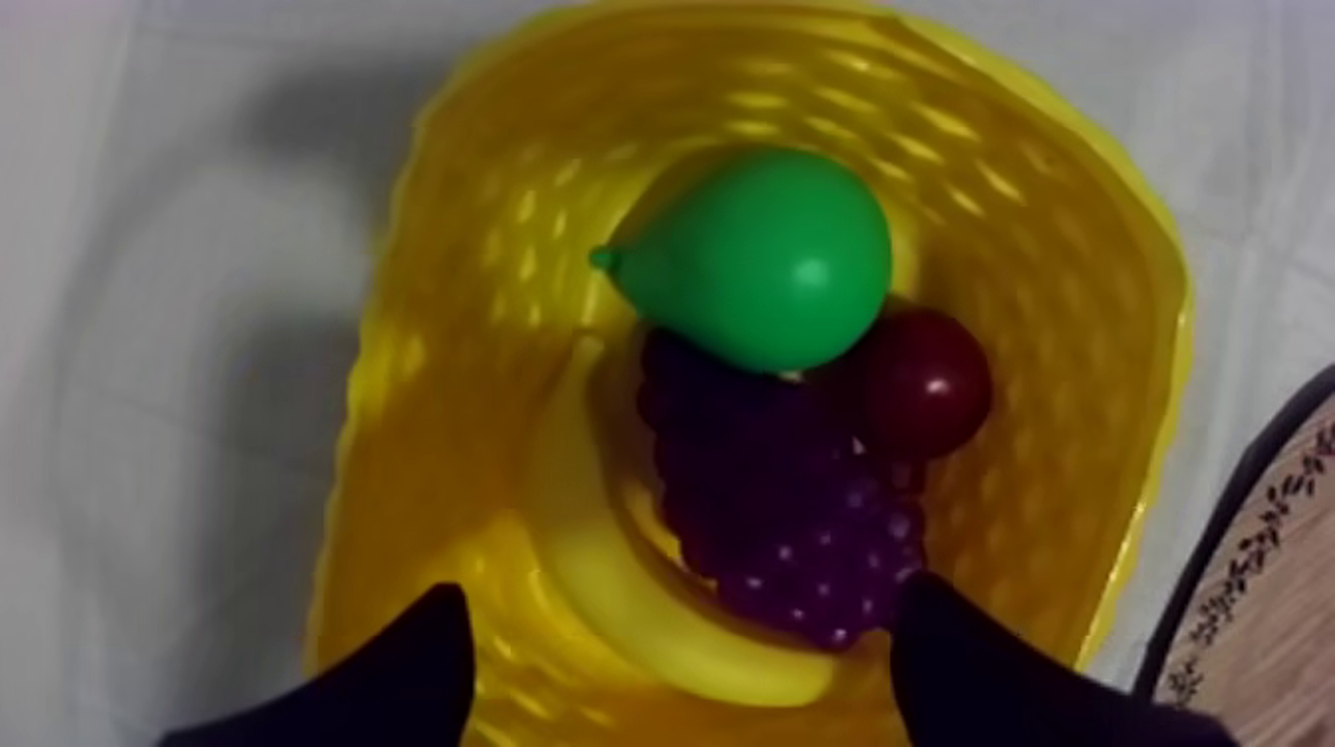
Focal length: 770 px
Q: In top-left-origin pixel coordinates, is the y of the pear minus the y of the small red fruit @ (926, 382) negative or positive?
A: negative
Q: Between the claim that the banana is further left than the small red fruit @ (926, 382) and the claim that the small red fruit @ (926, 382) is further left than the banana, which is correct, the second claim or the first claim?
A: the first claim
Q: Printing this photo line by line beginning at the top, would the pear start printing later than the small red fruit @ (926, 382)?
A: no
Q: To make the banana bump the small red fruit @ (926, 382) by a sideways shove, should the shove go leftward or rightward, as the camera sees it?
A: rightward
